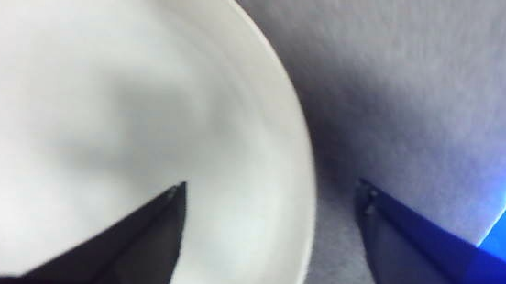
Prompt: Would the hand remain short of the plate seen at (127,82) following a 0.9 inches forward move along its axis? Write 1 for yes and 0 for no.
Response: 1

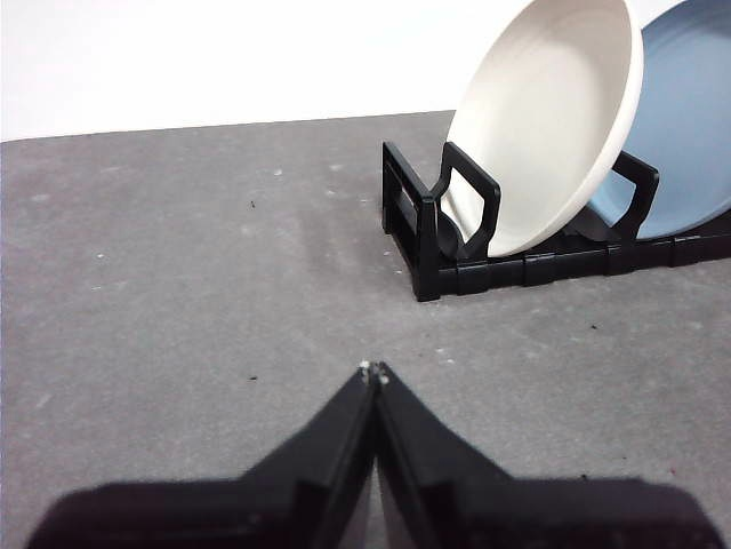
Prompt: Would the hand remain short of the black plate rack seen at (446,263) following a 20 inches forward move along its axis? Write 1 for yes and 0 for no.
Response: 0

